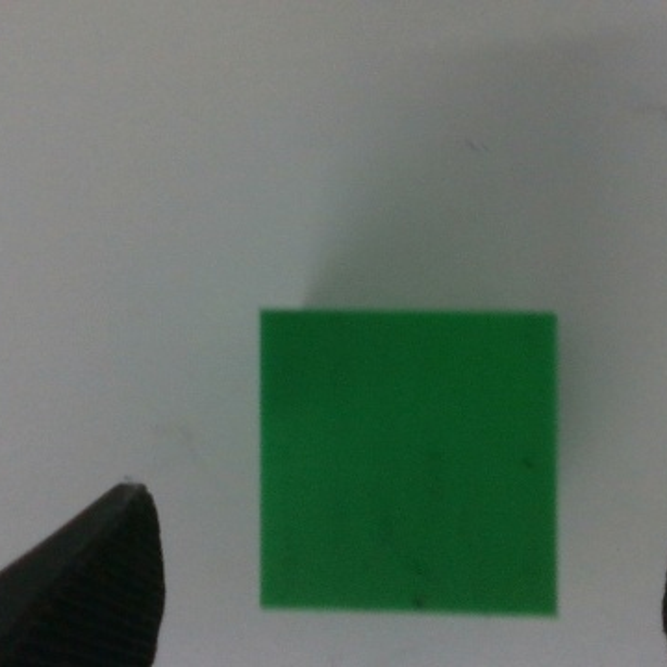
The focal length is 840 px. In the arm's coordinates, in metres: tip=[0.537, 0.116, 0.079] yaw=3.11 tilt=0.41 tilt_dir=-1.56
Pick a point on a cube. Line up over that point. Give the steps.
Cube: at (406, 460)
Going straight down, the gripper lands at: (402, 545)
Gap right in the picture ≈ 0.002 m
Gap up in the picture ≈ 0.014 m
Picture right, in the arm's axes = (cos(yaw), sin(yaw)) = (cos(3.11), sin(3.11)) = (-1.000, 0.032)
Picture up, in the arm's axes = (-sin(yaw), cos(yaw)) = (-0.032, -1.000)
Move = gap right · picture right + gap up · picture up = 0.002 · (-1.000, 0.032) + 0.014 · (-0.032, -1.000) = (-0.002, -0.014) m
Target = tip + move = (0.537, 0.116) + (-0.002, -0.014) = (0.535, 0.102) m
Length of the move = √((-0.002)² + (-0.014)²) = 0.014 m
Lined up before moving (within 0.02 m)? 0.014 < 0.02, so yes
